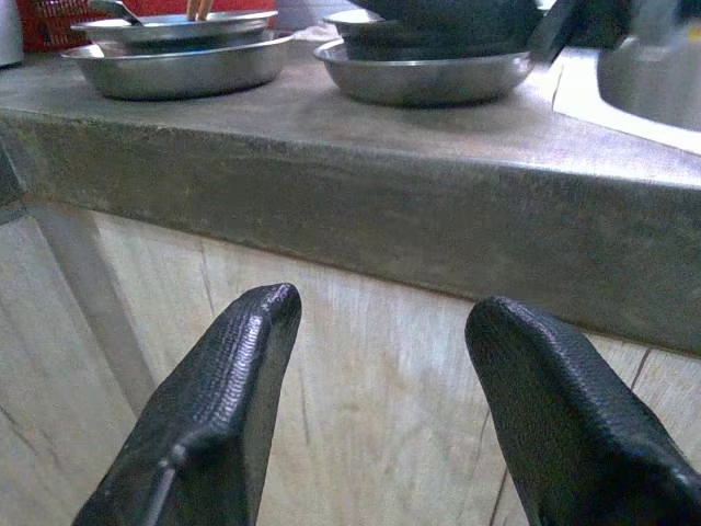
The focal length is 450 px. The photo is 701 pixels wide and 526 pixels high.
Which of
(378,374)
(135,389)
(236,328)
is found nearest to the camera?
(236,328)

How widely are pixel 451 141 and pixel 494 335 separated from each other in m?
0.150

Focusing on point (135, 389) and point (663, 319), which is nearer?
point (663, 319)

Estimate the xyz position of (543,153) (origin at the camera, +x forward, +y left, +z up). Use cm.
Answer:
(20.2, -8.7, 5.0)

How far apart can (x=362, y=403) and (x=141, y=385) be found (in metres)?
0.326

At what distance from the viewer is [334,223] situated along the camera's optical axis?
261 mm

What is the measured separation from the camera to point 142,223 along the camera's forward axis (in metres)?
0.379

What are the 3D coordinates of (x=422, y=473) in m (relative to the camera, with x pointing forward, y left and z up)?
(0.451, -0.071, -0.213)

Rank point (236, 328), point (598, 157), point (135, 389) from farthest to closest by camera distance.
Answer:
point (135, 389) → point (598, 157) → point (236, 328)

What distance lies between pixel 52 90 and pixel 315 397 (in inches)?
14.37

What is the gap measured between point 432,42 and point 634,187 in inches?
5.95

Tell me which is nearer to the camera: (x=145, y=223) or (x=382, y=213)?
(x=382, y=213)

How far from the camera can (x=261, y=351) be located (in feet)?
0.233

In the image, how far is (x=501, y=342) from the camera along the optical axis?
0.284 feet

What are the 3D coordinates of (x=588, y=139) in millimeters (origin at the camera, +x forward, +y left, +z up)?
(210, -112, 59)

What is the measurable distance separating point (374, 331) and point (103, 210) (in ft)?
0.788

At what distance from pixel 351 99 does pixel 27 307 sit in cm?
37.6

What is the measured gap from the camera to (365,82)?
0.278m

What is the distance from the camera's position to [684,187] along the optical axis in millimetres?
176

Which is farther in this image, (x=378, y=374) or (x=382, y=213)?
(x=378, y=374)

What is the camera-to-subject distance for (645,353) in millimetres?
240

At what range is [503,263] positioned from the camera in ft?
0.752

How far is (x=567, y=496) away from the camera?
0.208 ft
